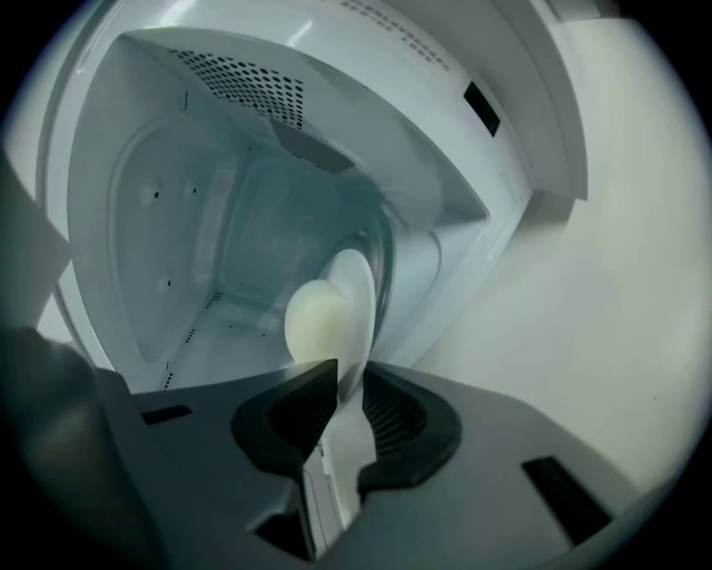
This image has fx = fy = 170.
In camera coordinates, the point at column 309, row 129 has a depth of 3.1 inches.
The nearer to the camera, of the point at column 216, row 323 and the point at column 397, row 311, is the point at column 397, row 311.
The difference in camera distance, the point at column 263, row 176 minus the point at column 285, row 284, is -4.4 inches.
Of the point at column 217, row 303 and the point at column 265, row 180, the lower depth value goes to the point at column 265, row 180.
